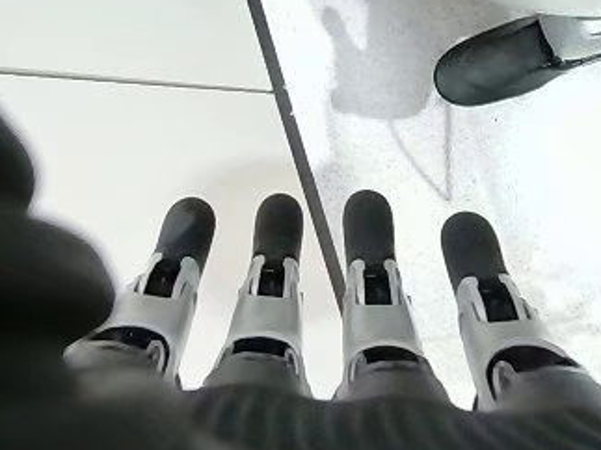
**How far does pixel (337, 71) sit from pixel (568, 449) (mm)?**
538 millimeters.

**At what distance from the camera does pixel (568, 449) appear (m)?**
0.068 meters.

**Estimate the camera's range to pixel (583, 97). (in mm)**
508 millimeters.

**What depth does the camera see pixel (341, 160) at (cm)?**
58.6 centimeters.

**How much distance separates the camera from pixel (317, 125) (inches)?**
23.2 inches.

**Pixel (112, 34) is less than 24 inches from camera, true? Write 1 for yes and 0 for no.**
1

